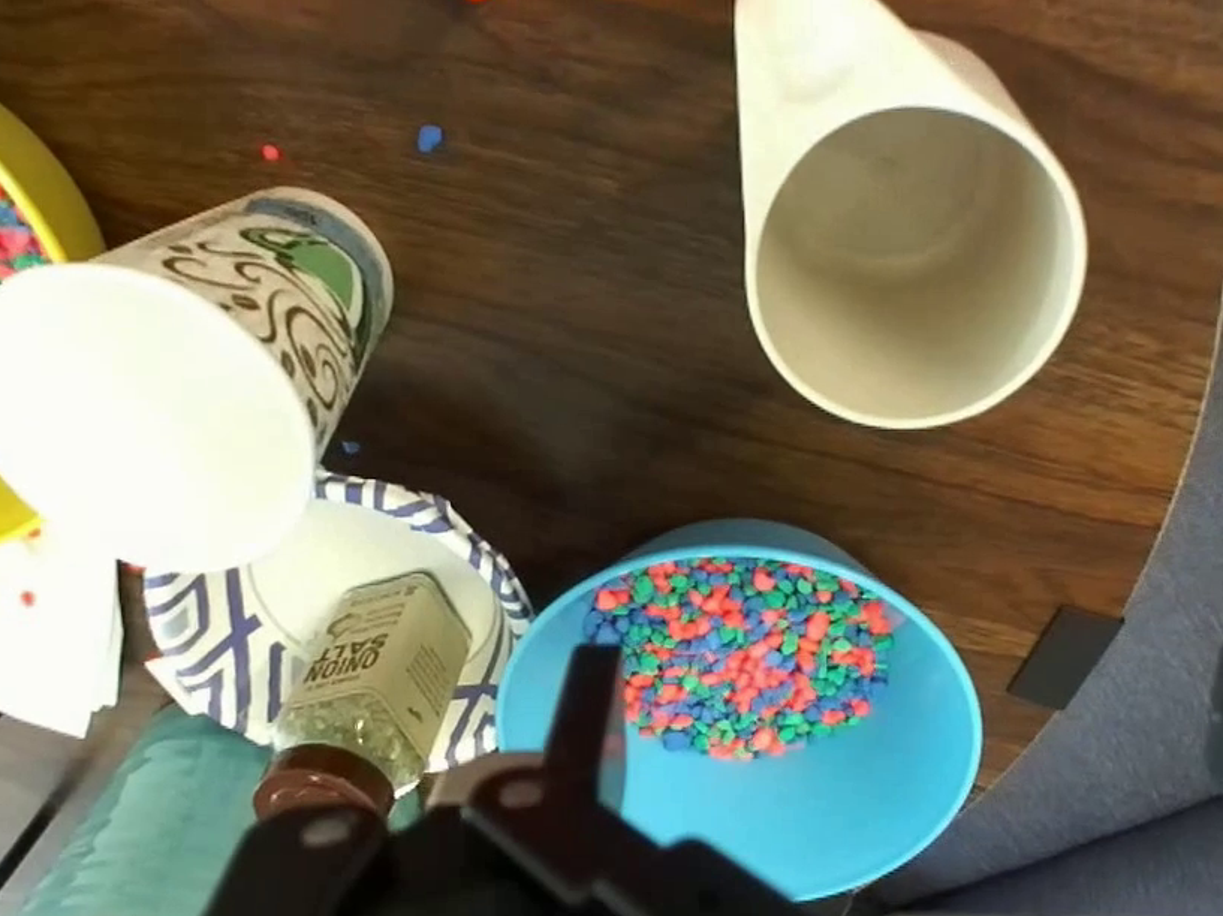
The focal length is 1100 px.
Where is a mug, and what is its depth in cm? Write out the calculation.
Position in the image: (162, 364)
Edges: (144, 237), (252, 559)
Span in the image = sqrt((252 - 144)^2 + (559 - 237)^2) = 340 px
Real span ≈ 8.7 cm
Depth = focal length * real span / span in the image = 1100 * 8.7 / 340 = 28.1 cm
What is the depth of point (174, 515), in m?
0.294
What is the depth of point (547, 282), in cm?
37.0
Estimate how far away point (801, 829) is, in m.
0.456
